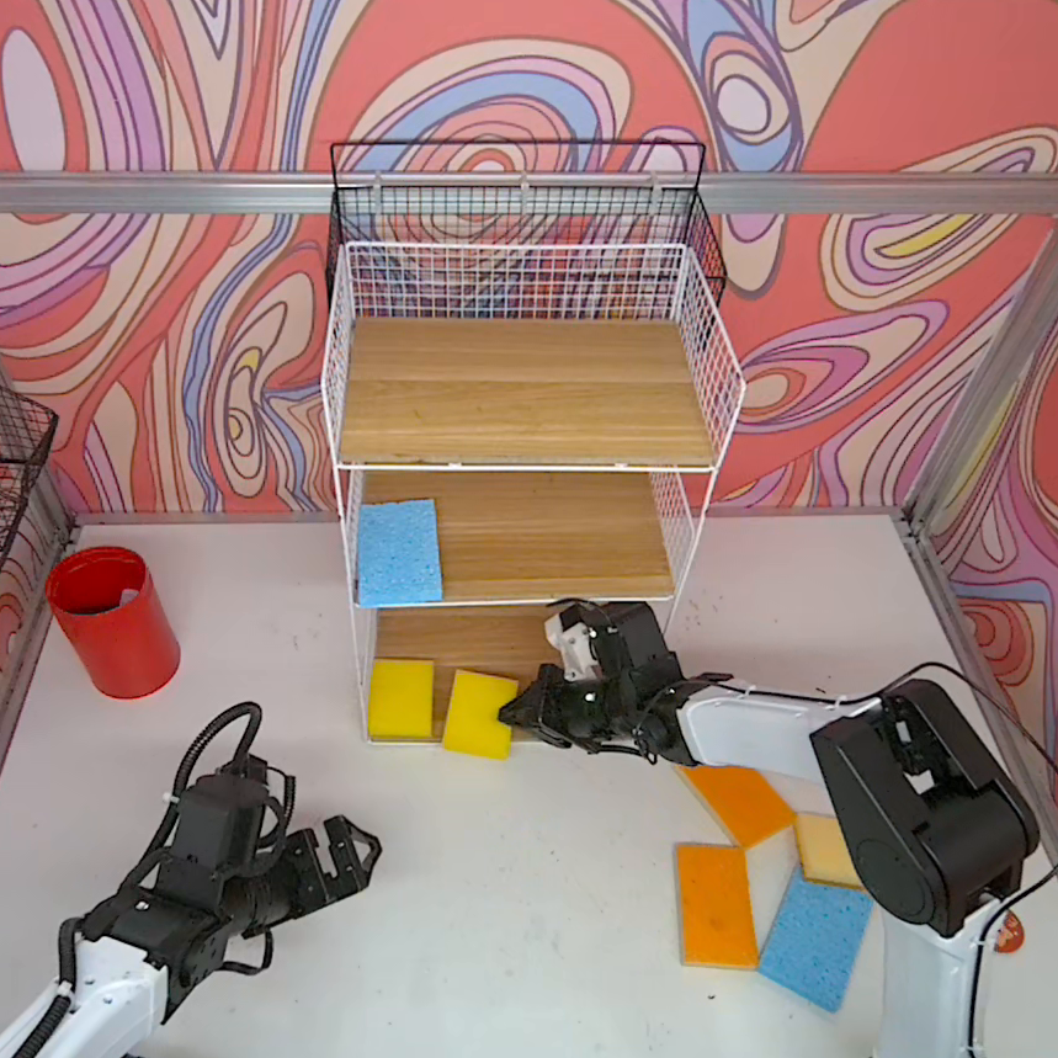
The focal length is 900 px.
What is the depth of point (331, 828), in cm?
77.4
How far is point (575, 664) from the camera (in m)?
0.928
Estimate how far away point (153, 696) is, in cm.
104.6
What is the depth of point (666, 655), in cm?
81.7
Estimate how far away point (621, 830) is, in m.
0.943
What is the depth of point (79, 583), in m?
0.989
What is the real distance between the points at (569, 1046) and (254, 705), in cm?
42.0
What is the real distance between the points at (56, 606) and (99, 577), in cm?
6.1
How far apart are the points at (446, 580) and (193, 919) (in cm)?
36.6
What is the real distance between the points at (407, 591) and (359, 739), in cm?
25.4
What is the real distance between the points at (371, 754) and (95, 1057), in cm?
50.1
